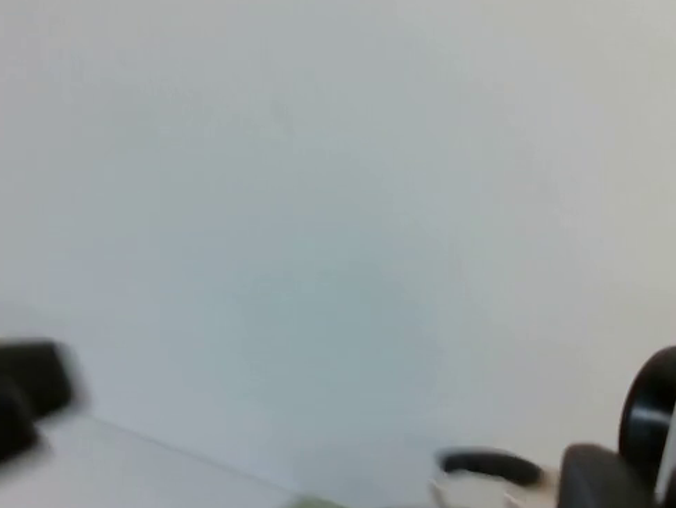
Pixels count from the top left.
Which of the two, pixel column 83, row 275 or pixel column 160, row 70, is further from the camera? pixel column 83, row 275
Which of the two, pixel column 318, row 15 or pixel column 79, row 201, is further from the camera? pixel column 79, row 201
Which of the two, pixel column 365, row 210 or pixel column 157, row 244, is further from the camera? pixel column 157, row 244
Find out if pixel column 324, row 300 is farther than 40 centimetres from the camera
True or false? true
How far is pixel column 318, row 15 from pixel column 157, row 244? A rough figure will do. 33 centimetres
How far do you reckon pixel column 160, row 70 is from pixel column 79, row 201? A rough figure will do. 22 centimetres
